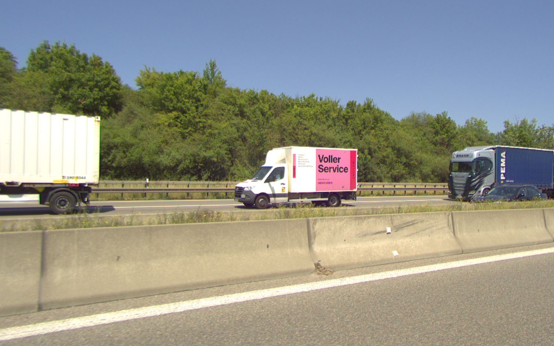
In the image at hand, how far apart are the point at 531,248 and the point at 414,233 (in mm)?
2863

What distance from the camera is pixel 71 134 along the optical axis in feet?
50.4

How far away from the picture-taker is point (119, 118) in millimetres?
36681

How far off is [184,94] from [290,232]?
37645 mm

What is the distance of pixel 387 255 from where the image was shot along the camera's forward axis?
6.49 meters

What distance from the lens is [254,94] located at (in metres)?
44.5

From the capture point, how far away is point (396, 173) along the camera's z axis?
47.7 metres

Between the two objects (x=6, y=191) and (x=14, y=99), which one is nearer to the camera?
(x=6, y=191)

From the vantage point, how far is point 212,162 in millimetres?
36090

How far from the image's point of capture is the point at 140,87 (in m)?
45.1

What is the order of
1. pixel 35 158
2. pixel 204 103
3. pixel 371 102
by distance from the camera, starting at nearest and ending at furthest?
pixel 35 158, pixel 204 103, pixel 371 102

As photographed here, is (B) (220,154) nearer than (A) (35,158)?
No

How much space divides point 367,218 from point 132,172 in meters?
30.4

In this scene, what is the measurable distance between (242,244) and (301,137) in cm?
3730

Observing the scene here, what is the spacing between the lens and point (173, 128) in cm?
3699

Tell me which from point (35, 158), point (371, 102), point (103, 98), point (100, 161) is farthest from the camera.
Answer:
point (371, 102)

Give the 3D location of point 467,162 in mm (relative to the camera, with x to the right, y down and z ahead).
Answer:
(14979, -762, 28496)

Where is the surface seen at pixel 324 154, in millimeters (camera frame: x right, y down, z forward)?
(2602, -996, 20301)

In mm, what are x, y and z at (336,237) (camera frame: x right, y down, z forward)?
(1002, 1036, 6216)

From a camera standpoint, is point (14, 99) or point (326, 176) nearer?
point (326, 176)

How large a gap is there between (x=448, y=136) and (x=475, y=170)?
3843 cm

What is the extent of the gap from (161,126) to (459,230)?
1348 inches

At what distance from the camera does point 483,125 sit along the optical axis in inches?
2987
